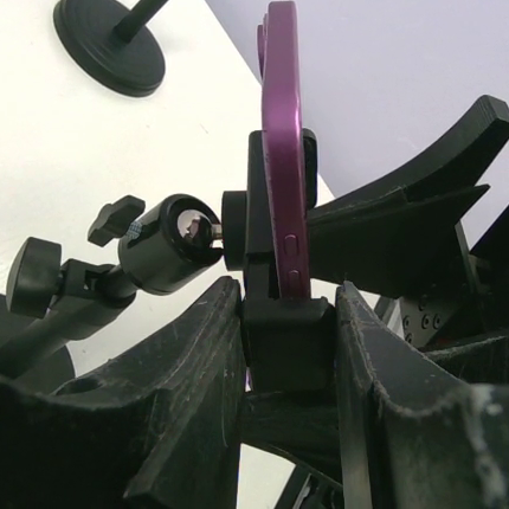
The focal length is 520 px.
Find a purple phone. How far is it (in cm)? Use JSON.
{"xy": [277, 30], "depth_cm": 12.3}
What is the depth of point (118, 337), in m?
0.360
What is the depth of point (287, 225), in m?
0.114
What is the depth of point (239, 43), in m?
0.747
